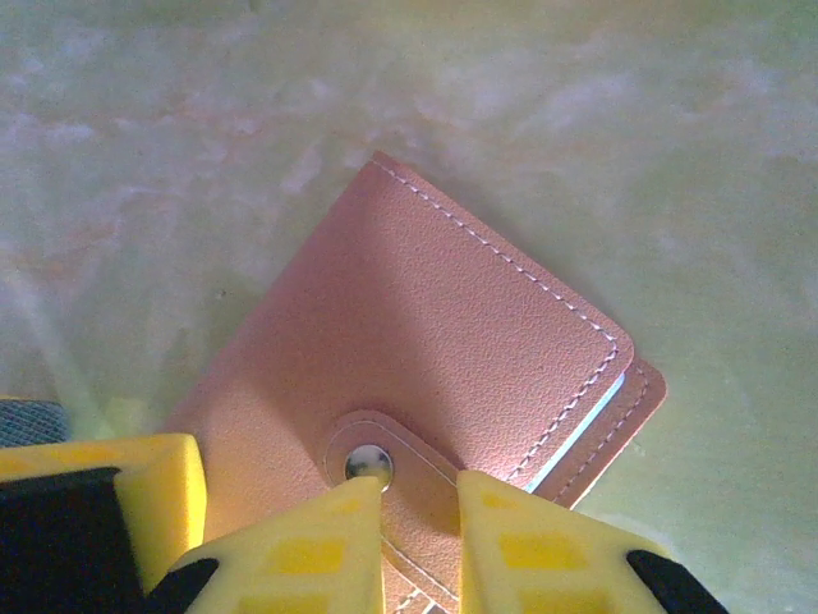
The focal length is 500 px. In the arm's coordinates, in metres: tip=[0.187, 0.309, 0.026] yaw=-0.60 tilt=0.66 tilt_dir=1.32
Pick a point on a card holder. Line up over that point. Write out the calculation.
Card holder: at (435, 333)
Spot straight below the gripper: (426, 499)
Gap right in the picture ≈ 0.003 m
Gap up in the picture ≈ 0.032 m
Picture right, in the arm's axes = (cos(yaw), sin(yaw)) = (cos(-0.60), sin(-0.60)) = (0.825, -0.565)
Picture up, in the arm's axes = (-sin(yaw), cos(yaw)) = (0.565, 0.825)
Move = gap right × picture right + gap up × picture up = 0.003 × (0.825, -0.565) + 0.032 × (0.565, 0.825) = (0.021, 0.025) m
New position = tip + move = (0.187, 0.309) + (0.021, 0.025) = (0.208, 0.334) m
Length of the move = √(0.021² + 0.025²) = 0.033 m
Already lined up (within 0.02 m)? 0.033 ≥ 0.02, so no
